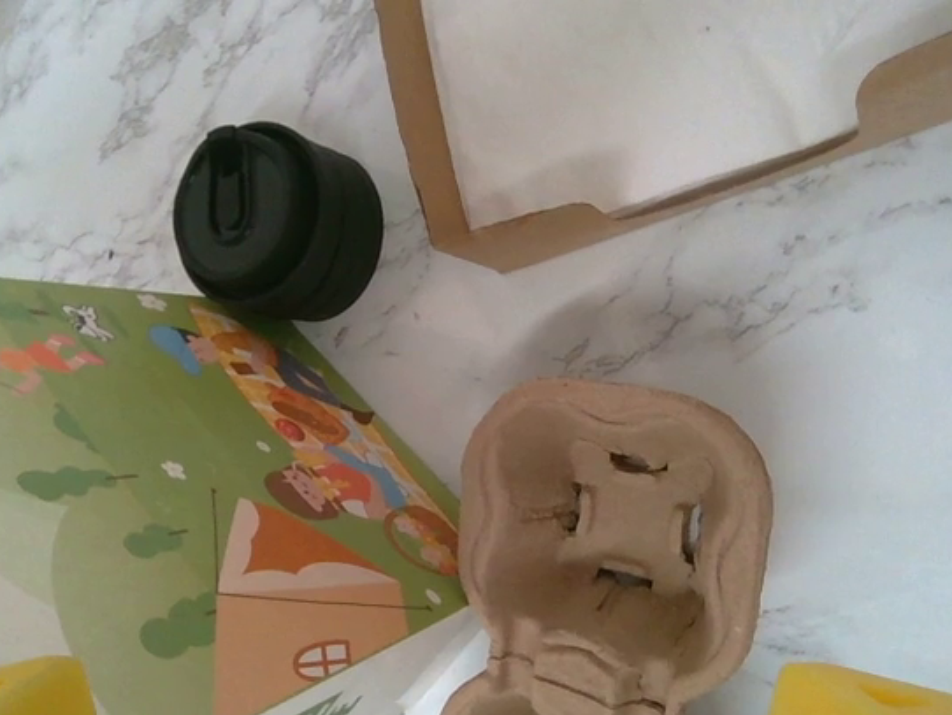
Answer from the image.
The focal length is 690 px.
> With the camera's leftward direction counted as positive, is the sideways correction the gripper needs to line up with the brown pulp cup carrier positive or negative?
negative
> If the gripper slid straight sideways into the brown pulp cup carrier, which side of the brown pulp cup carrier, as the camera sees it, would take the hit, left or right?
left
